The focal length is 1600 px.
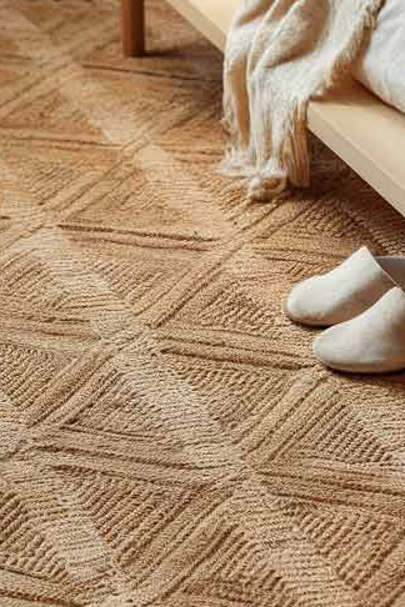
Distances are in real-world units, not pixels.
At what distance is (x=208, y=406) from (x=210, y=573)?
34cm

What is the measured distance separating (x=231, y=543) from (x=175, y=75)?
144 centimetres

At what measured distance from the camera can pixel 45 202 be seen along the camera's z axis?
258 cm

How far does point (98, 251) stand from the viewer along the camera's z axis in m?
2.42

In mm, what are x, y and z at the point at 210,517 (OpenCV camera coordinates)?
(9, 244, 1819)

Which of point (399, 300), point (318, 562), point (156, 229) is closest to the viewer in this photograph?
point (318, 562)

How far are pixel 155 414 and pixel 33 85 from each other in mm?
1143

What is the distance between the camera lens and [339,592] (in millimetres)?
1691

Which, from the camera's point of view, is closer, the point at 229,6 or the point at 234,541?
the point at 234,541

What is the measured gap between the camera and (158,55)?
10.3 ft

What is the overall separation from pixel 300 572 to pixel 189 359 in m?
0.48

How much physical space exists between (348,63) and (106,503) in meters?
0.80

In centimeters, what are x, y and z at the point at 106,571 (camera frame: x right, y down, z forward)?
(-10, 29, 174)

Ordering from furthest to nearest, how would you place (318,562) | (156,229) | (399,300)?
1. (156,229)
2. (399,300)
3. (318,562)

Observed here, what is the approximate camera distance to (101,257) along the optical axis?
240cm

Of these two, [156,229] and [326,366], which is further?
[156,229]

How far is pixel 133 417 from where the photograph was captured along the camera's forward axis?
2.01 m

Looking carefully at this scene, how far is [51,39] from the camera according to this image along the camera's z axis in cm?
319

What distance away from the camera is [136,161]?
2.70m

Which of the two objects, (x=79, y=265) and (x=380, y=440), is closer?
(x=380, y=440)

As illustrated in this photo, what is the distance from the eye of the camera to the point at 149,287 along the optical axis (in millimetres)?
2316

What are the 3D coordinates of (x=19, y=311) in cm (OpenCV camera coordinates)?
(-25, 1, 226)

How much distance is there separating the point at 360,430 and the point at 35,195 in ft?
2.77
